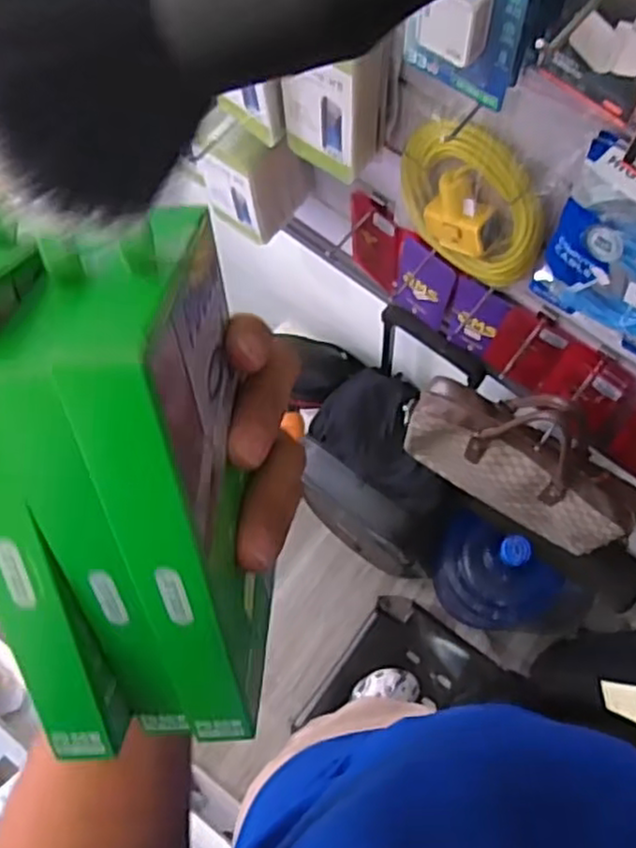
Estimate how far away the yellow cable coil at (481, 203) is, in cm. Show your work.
Edges: (478, 124), (479, 282)
True size ≈ 16.7 cm
Size in pixels = sqrt((479 - 478)^2 + (282 - 124)^2) = 158 px
Focal length ≈ 700 px
Distance = focal length * true size / size in pixels = 700 * 16.7 / 158 = 74.0 cm
